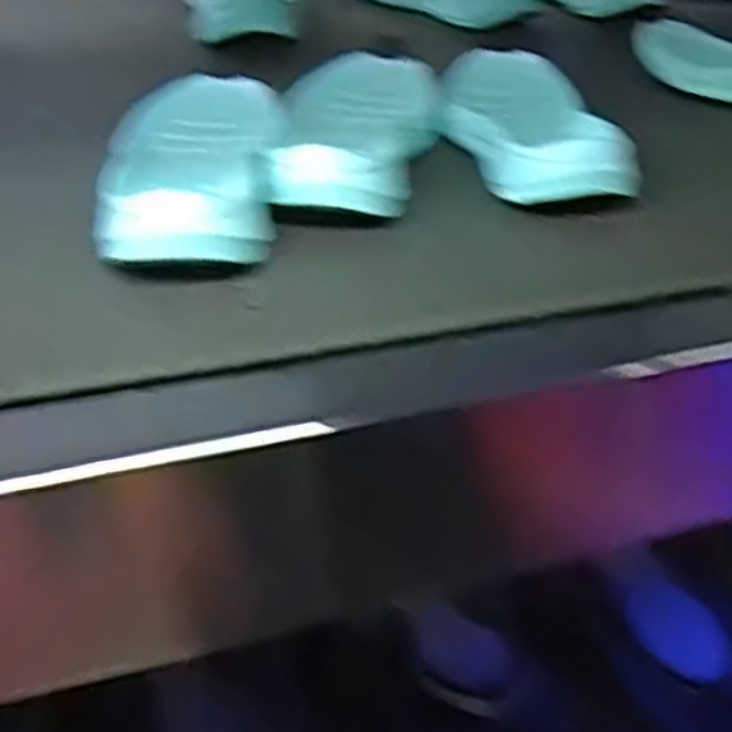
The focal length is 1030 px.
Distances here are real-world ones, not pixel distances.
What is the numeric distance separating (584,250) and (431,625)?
0.37m

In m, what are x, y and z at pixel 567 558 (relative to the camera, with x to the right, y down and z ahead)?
(0.158, 0.150, 0.805)

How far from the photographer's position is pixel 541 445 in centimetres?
77.8

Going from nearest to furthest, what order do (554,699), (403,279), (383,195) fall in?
(403,279)
(383,195)
(554,699)

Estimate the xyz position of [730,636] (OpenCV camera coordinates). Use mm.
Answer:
(296, 220, 831)

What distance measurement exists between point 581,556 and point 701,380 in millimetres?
167

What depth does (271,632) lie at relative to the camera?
72.8 cm

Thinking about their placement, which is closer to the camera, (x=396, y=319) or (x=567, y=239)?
(x=396, y=319)

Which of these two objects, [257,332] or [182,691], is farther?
[182,691]

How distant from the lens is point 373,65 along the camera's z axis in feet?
2.08

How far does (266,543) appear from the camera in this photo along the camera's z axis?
27.61 inches

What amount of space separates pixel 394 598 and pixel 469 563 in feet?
0.21

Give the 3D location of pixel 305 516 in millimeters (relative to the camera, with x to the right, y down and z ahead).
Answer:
(-41, 102, 712)

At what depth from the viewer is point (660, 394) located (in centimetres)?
78.6

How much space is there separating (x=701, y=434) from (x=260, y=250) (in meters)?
0.46

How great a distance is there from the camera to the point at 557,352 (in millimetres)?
411

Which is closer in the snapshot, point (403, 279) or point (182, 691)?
point (403, 279)

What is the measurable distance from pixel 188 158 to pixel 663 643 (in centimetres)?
54.8

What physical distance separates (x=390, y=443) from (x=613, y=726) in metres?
0.30

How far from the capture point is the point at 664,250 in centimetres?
52.7

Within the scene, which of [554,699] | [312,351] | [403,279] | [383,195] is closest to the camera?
[312,351]

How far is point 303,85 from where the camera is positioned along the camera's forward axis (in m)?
0.61

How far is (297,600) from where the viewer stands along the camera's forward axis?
73.3cm
